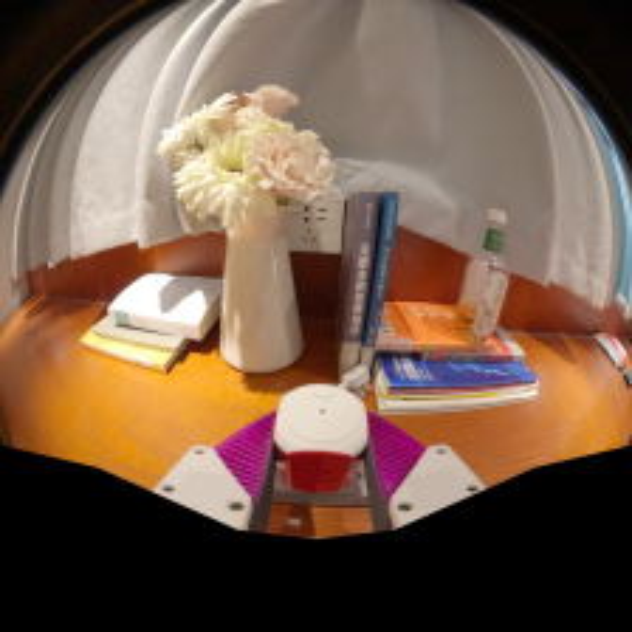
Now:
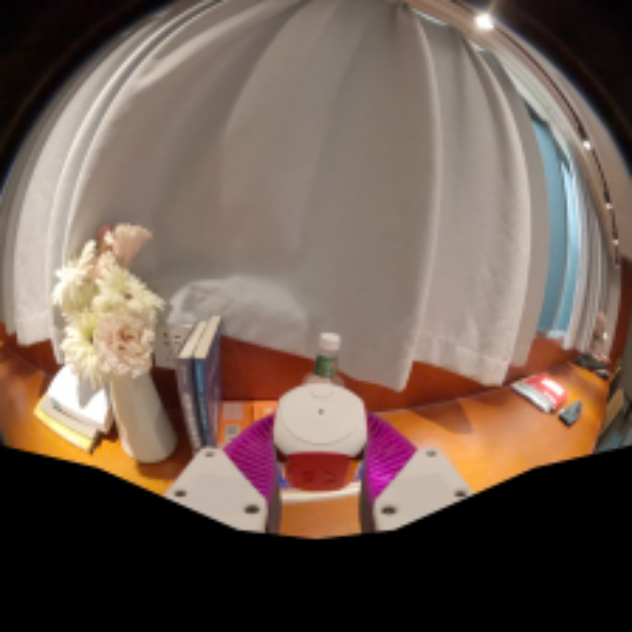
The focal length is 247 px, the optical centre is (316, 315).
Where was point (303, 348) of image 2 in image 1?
[454, 239]
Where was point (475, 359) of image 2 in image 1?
[585, 280]
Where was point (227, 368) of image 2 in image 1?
hidden
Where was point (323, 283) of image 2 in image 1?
[468, 176]
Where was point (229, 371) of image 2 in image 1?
hidden
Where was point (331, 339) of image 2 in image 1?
[498, 214]
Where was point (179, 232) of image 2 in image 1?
[317, 115]
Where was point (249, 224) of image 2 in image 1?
[393, 114]
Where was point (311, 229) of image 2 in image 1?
[450, 129]
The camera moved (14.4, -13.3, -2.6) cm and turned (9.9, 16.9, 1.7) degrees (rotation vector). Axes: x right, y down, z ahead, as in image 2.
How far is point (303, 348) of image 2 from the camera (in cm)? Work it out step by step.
In image 1: (454, 239)
Lens distortion: too large to triangulate
Depth by eye ≈ 47.0 cm
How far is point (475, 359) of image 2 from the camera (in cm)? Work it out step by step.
In image 1: (585, 280)
Lens distortion: too large to triangulate
Depth by eye ≈ 45.2 cm
